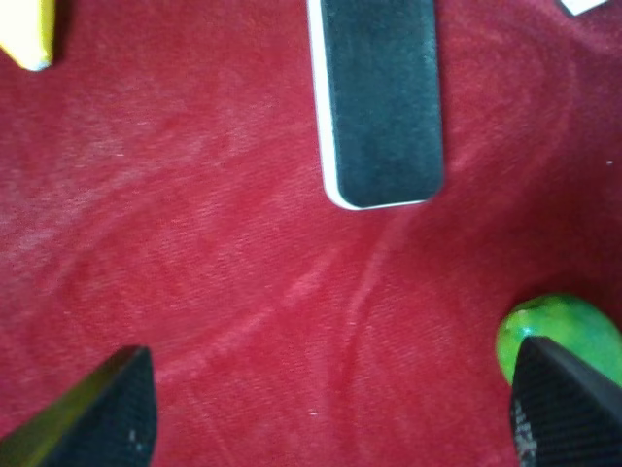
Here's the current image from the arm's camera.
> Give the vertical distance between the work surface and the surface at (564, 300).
approx. 3.0 centimetres
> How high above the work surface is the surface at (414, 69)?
approx. 3.0 centimetres
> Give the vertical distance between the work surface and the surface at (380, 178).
approx. 3.1 centimetres
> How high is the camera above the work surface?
approx. 32.6 centimetres
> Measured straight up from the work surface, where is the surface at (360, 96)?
approx. 3.0 centimetres
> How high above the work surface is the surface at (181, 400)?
approx. 0.0 centimetres
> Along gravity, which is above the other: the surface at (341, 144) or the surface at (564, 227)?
the surface at (341, 144)
